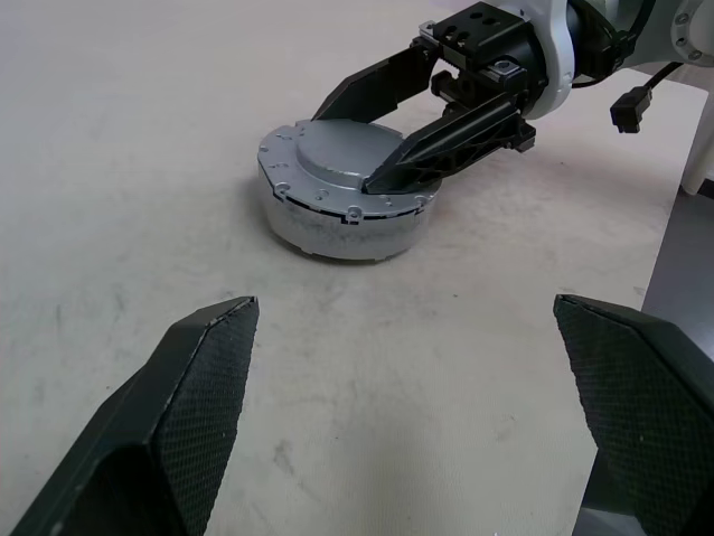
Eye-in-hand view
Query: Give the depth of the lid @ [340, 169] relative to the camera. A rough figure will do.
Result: About 20 centimeters from the camera.
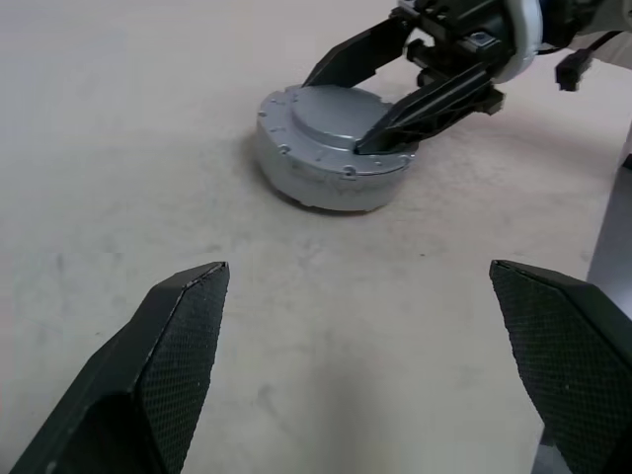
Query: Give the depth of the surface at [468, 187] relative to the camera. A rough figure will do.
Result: About 26 centimeters from the camera.
